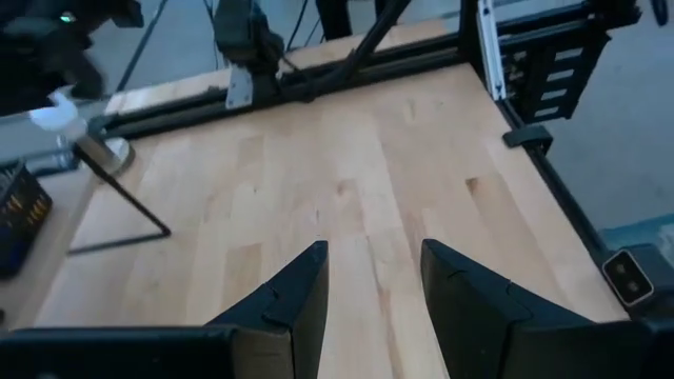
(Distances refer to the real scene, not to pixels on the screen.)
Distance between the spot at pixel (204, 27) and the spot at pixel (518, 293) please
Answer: 340.7 cm
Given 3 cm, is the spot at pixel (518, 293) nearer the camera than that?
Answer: no
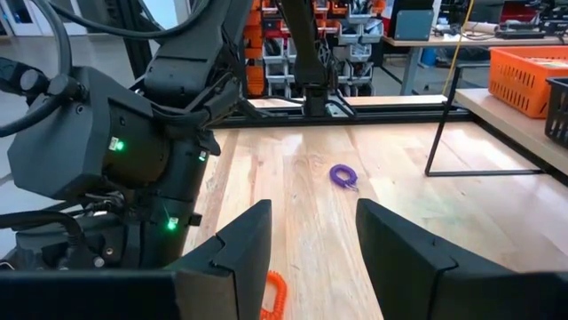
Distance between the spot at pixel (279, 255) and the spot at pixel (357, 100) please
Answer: 54.7 cm
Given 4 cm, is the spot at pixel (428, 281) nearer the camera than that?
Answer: no
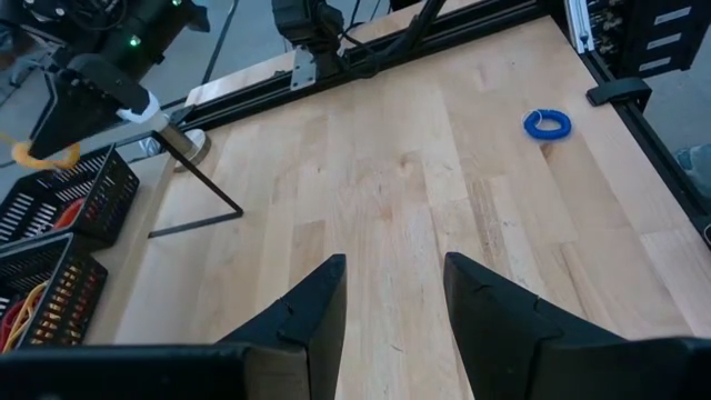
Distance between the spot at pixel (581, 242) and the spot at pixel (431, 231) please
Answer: 15.1 cm
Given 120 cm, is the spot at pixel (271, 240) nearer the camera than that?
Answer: yes
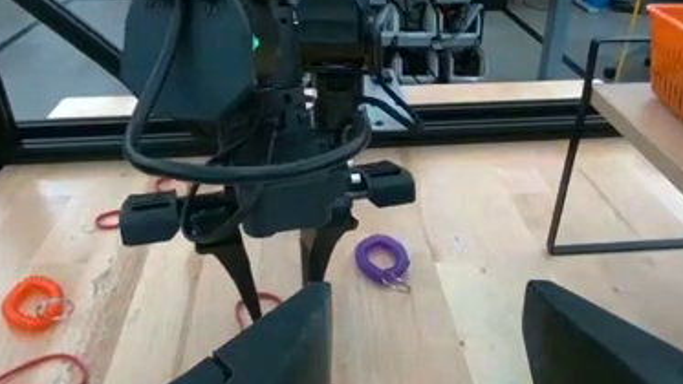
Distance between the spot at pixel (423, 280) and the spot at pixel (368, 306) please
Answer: 5.2 cm
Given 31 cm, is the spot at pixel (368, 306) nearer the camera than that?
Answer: no
